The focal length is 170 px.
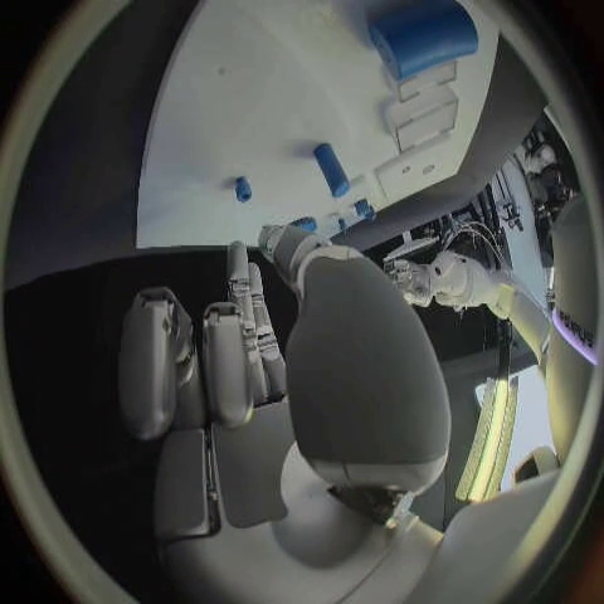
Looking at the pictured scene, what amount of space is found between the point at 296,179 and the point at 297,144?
45 millimetres

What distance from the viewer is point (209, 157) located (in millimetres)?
95

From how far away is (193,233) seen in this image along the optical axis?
7.16 inches

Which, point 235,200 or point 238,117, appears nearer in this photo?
point 238,117

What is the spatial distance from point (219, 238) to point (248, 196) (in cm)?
12.2

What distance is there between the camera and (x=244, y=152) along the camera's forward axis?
0.106m

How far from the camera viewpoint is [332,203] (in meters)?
0.239

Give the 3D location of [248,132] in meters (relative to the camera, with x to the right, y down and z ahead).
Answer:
(-0.034, -0.092, 0.091)

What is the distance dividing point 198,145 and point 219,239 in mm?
157

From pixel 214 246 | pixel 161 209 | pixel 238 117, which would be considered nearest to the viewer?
pixel 238 117

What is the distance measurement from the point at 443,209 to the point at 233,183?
0.684m

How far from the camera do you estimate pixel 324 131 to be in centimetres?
11.2

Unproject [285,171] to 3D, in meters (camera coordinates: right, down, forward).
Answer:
(-0.012, -0.099, 0.144)

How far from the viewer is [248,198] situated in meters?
0.128

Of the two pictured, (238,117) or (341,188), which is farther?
(341,188)

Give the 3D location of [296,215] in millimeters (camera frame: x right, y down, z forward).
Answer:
(-2, -104, 246)

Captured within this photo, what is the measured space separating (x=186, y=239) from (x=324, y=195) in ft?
0.618

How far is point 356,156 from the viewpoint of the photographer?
15.4 cm

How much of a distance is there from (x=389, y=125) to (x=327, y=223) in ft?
0.683

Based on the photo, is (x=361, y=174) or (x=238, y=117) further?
(x=361, y=174)

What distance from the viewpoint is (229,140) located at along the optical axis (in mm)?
90

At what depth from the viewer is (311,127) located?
10.5cm

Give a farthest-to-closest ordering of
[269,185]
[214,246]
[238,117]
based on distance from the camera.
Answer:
[214,246]
[269,185]
[238,117]
